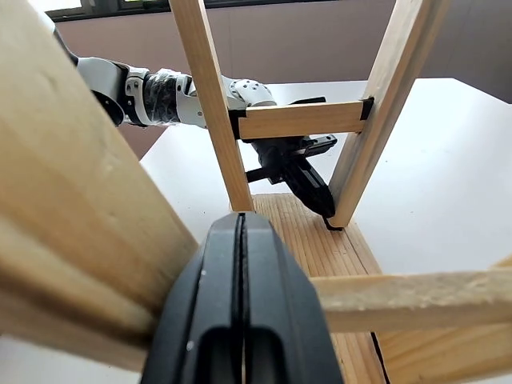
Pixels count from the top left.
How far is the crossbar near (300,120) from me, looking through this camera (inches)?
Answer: 8.1 inches
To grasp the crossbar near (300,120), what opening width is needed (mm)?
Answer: 26 millimetres
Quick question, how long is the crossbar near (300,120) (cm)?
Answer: 10.4 centimetres
